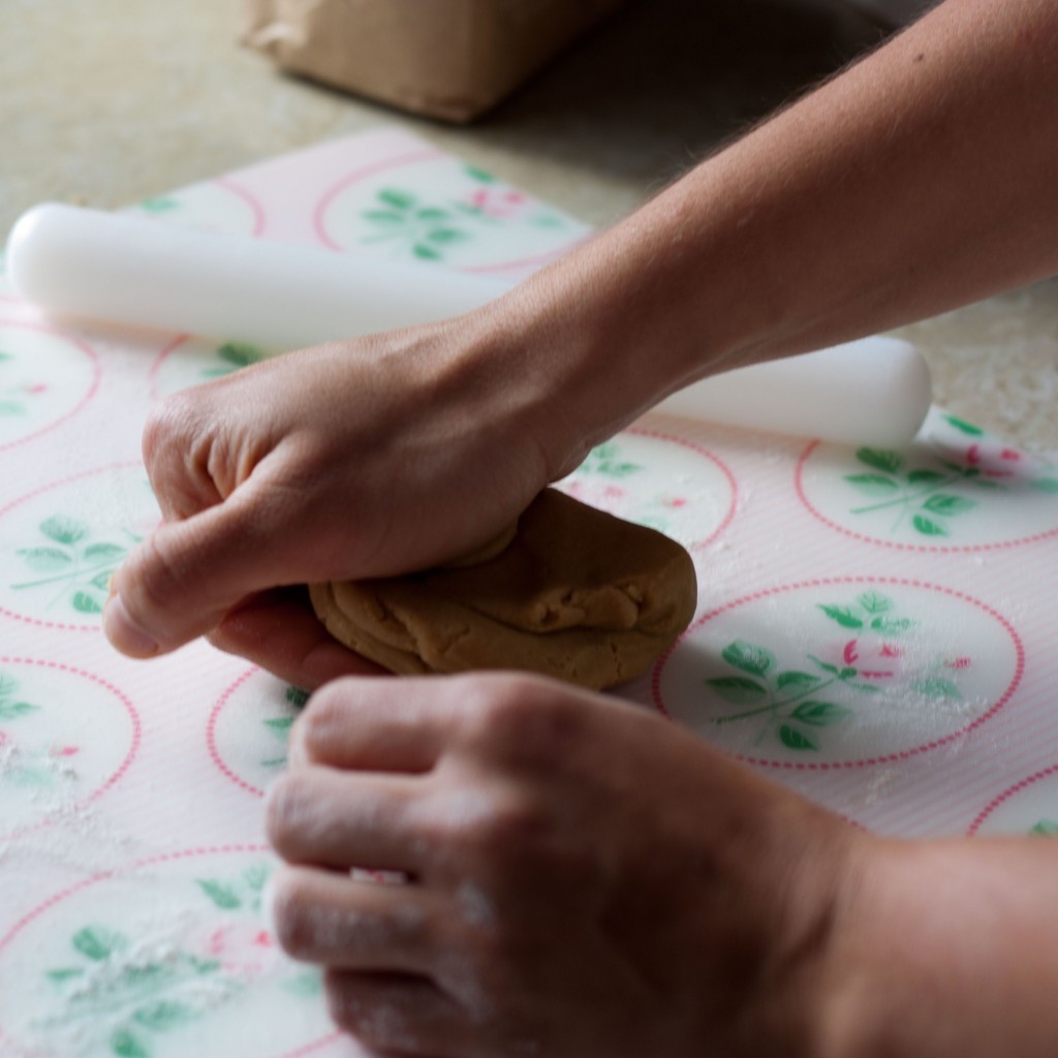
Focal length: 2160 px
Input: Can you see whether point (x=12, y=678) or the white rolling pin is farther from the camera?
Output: white rolling pin
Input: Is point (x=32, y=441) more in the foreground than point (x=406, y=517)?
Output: No
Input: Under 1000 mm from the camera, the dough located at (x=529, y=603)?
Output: Yes
